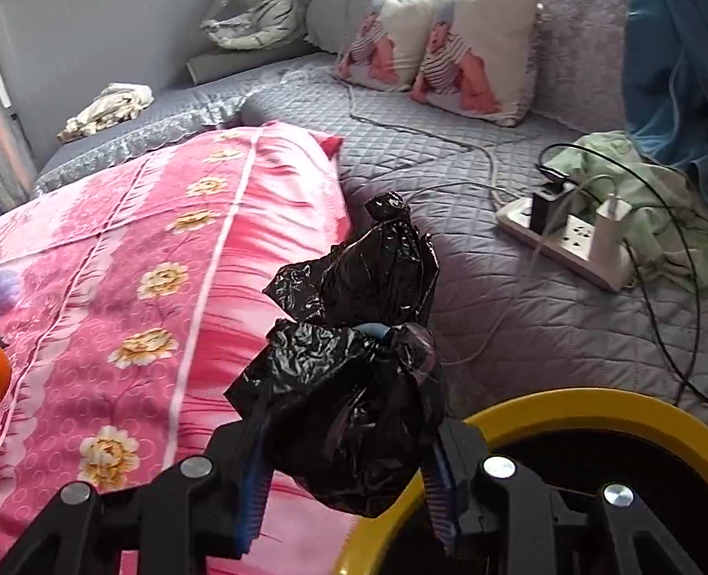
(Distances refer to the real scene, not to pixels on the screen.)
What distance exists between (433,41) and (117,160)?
121.3 centimetres

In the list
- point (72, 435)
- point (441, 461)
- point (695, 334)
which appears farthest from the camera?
point (695, 334)

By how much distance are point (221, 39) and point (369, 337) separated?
233.3 cm

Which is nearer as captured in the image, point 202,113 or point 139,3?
point 202,113

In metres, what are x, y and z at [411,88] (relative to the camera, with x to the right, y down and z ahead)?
(0.180, -0.614, 1.167)

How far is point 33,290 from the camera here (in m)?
0.391

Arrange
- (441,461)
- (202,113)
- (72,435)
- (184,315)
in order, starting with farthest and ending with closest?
1. (202,113)
2. (184,315)
3. (72,435)
4. (441,461)

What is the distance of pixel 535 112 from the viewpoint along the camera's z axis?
92.0cm

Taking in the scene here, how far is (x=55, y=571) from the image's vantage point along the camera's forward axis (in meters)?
0.042

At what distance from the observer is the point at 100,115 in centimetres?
160.9

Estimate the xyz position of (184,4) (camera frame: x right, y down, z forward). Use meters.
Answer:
(-0.979, -1.641, 1.828)

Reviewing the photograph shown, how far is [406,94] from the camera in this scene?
114.0 cm

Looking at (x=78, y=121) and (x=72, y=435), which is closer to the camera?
(x=72, y=435)

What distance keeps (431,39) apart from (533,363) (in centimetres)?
99.5

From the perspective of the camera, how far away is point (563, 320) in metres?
0.398

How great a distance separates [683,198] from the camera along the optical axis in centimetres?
43.1

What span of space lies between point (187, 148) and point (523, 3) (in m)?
0.823

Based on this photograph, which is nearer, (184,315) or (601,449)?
(601,449)

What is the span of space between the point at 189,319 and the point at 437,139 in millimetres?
696

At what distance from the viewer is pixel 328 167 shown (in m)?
0.646

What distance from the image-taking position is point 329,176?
61.7cm

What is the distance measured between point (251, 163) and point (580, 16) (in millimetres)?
862

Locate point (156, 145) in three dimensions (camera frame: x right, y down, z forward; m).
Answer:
(-0.761, -0.549, 1.399)
